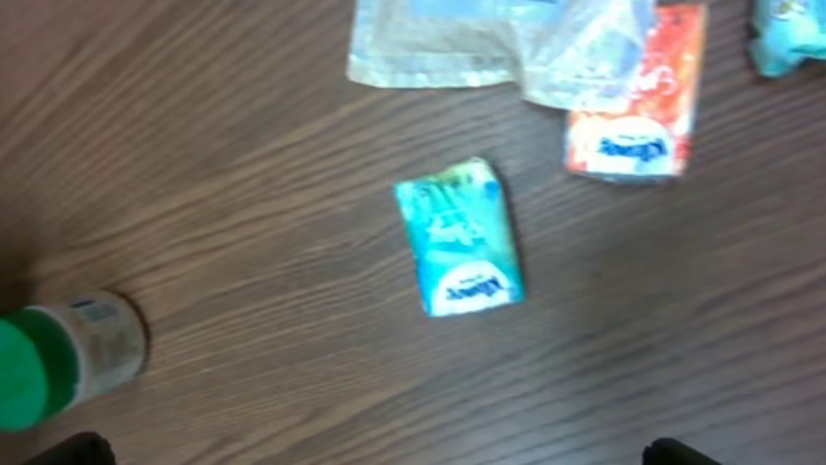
Which has fewer pixel columns between it and the image's left edge: the ribbed green cap at pixel (19, 357) or the teal tissue pack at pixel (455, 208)?
The ribbed green cap.

Which way should the camera pan to bring the jar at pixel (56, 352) to the centre of the view, right or left?
Left.

If this photo were flipped top-to-bottom, would the ribbed green cap at pixel (19, 357) appear to the left or right of the teal tissue pack?
Left.

